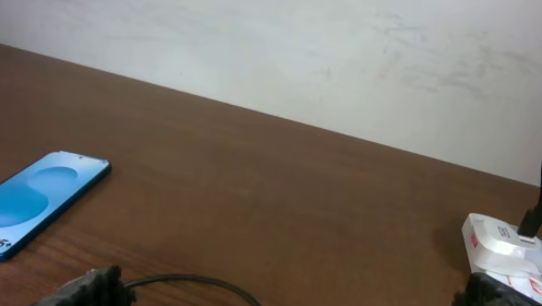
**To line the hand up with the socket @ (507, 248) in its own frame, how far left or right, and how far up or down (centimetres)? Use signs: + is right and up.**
[+19.8, -14.5]

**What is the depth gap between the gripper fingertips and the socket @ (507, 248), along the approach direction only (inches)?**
7.7

